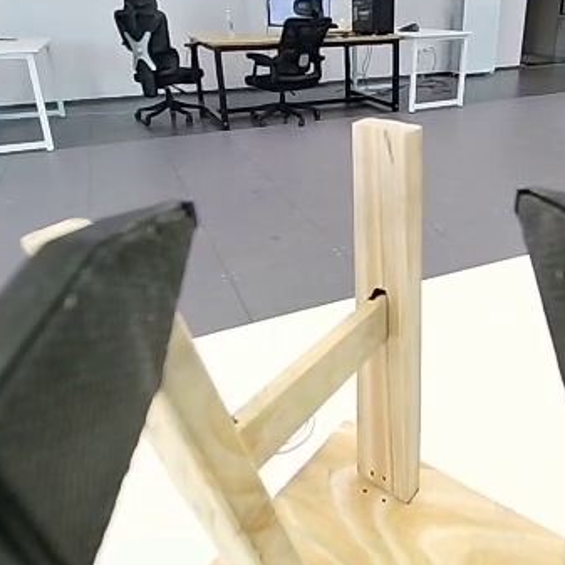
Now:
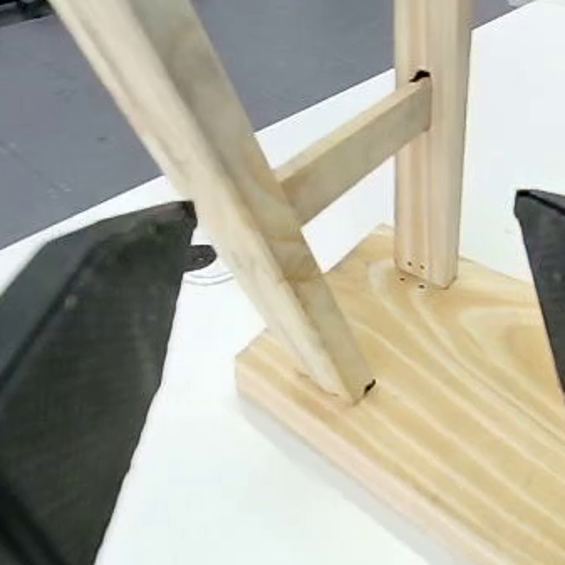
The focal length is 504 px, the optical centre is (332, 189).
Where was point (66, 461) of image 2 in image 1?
on the gripper
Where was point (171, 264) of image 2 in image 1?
on the gripper
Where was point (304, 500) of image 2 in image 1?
out of view
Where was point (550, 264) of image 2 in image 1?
on the gripper
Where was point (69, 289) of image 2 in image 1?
on the gripper
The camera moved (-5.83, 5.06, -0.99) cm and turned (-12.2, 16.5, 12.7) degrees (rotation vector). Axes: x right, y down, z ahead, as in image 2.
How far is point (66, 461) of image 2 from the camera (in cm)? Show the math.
Same point in image 1: it moves with the camera, so can't triangulate
Depth by eye ≈ 6.1 cm
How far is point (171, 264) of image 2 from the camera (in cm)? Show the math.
Same point in image 1: it moves with the camera, so can't triangulate
Depth by eye ≈ 9.2 cm
